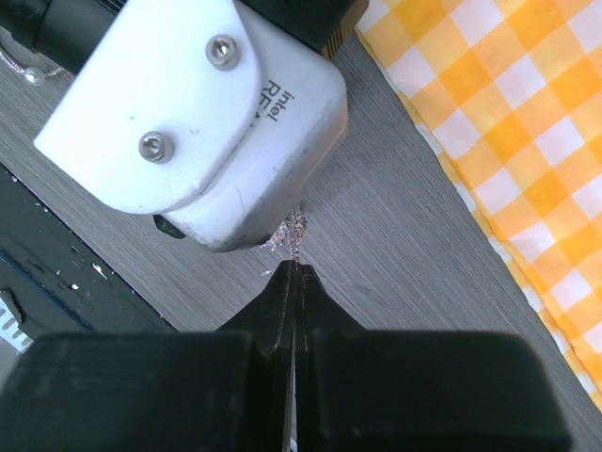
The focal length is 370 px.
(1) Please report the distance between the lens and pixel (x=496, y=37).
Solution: Pixel (x=496, y=37) sits about 0.23 m away.
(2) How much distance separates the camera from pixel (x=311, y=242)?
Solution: I'd say 0.28 m.
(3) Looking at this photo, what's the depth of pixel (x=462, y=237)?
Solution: About 0.28 m from the camera.
